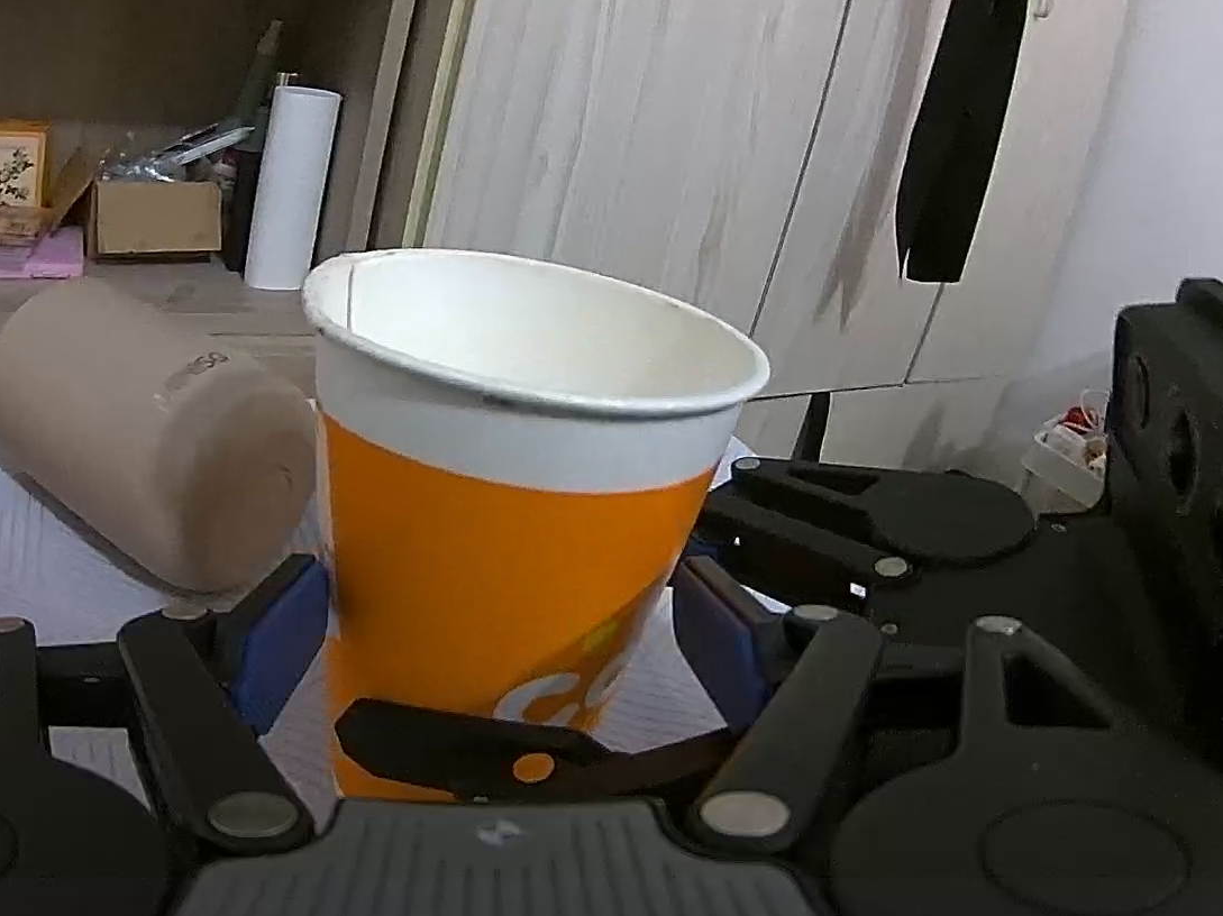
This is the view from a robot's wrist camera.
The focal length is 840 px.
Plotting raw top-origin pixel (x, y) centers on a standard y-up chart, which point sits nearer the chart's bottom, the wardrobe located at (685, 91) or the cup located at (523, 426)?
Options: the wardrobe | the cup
the wardrobe
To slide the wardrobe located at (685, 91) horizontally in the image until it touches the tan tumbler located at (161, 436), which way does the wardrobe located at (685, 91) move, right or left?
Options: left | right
left
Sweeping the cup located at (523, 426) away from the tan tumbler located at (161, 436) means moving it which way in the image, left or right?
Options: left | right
right
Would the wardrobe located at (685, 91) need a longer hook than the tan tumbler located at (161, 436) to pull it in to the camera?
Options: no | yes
yes
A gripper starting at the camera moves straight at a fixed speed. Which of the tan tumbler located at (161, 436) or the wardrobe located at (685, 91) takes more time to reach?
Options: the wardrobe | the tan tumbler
the wardrobe
